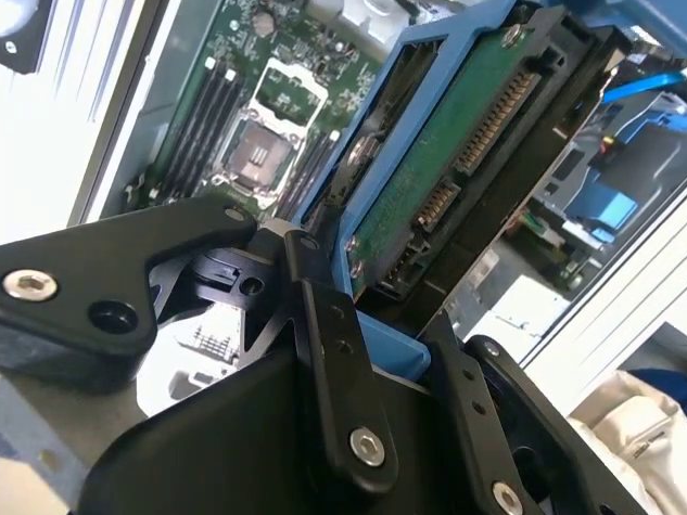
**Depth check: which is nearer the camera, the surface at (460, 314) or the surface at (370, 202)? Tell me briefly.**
The surface at (370, 202) is in front.

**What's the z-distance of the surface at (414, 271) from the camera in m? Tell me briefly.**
I'd say 0.117 meters.

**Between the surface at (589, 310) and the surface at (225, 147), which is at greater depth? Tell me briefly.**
The surface at (225, 147), I'd say.

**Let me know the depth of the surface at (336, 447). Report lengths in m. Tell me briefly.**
That's 0.063 meters.

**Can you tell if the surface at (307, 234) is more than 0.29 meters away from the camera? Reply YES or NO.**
NO.

